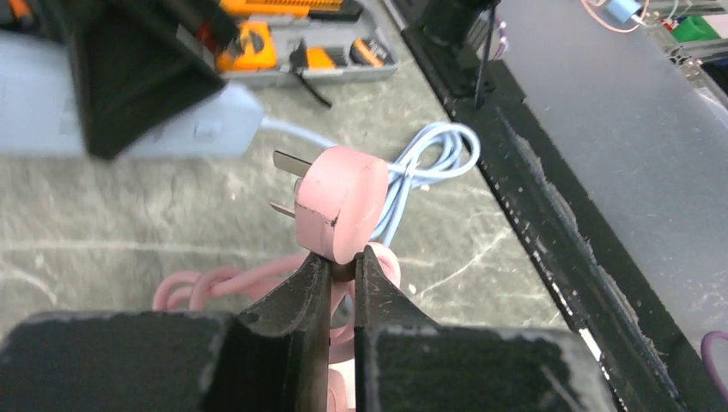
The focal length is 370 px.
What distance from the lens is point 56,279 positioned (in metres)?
0.252

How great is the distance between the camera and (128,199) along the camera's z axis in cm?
28.8

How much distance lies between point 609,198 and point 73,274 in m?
0.531

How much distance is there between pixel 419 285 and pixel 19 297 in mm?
289

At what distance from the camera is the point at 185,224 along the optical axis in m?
0.292

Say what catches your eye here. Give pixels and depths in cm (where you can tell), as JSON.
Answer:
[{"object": "light blue socket strip", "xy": [203, 129], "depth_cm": 23.2}, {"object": "round pink plug", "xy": [339, 202], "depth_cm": 10.6}, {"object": "pink cable", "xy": [215, 282]}]

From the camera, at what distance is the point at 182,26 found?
157mm

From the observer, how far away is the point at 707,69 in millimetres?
693

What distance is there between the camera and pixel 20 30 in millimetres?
299

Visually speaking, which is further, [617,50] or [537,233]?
[617,50]

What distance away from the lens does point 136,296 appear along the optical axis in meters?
0.261

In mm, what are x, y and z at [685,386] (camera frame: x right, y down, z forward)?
(310, 171, 353)

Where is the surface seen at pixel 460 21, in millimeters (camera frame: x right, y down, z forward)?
(115, -220, 433)

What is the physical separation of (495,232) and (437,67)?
21.1 centimetres

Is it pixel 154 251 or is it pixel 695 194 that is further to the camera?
pixel 695 194

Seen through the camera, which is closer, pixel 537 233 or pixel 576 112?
pixel 537 233

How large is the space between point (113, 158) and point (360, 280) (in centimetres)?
16.1

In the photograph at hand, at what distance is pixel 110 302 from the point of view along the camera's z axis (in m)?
0.255
